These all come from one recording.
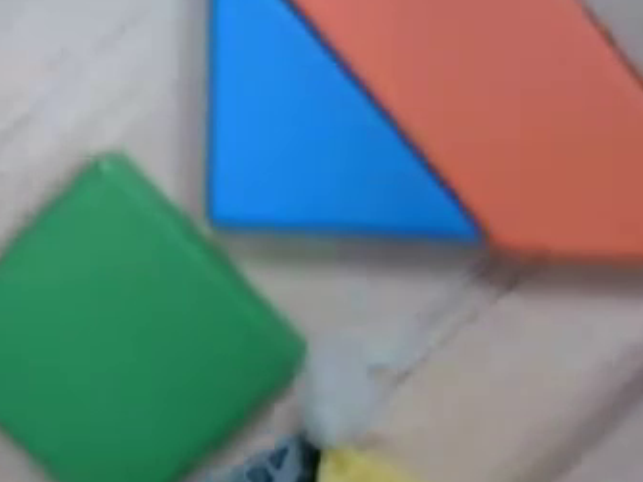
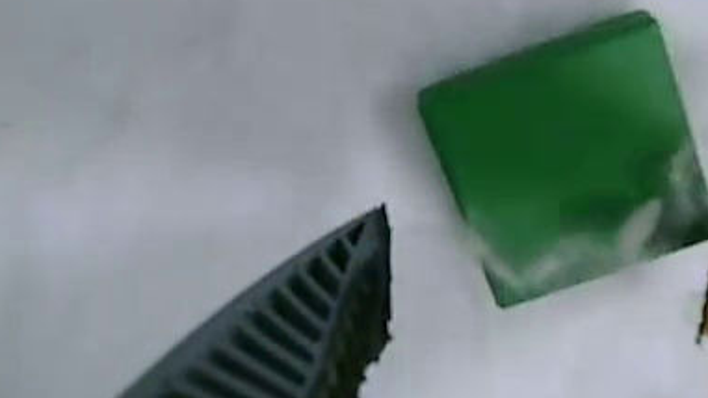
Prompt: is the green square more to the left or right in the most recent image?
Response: Right.

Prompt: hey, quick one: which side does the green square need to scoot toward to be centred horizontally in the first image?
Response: Right.

